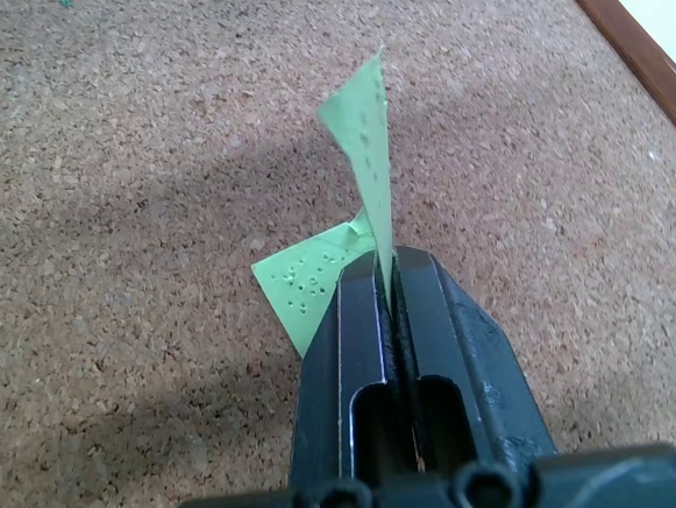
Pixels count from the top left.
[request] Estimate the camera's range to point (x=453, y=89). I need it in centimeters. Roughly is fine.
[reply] 15 cm
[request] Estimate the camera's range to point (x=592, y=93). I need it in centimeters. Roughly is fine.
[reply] 17 cm
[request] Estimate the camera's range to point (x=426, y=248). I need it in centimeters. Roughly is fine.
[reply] 12 cm
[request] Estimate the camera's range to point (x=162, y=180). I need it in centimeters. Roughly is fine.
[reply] 11 cm
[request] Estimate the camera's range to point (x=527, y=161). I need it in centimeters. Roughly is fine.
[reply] 15 cm
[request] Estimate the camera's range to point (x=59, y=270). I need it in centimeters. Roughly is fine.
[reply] 10 cm
